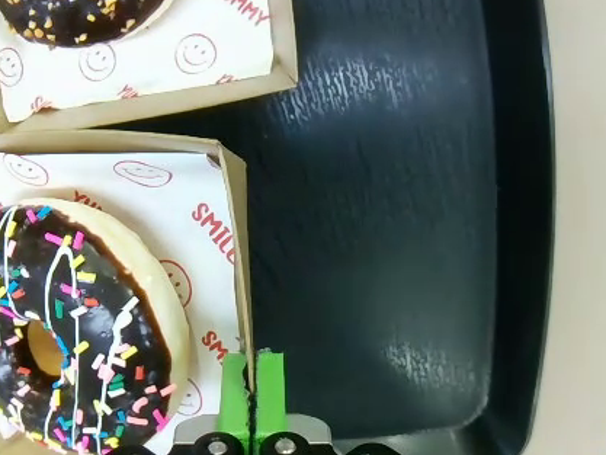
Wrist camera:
Let me know the depth of pixel (512, 445).

24.6 cm.

Is pixel (130, 316) less than 24 cm out from the lens? Write 1 for yes and 0 for no.

1

What is the true 3D distance from pixel (512, 445) to pixel (130, 316)?

21.1 cm.

How far does pixel (340, 105) sit from pixel (414, 230)?

6.5 cm.

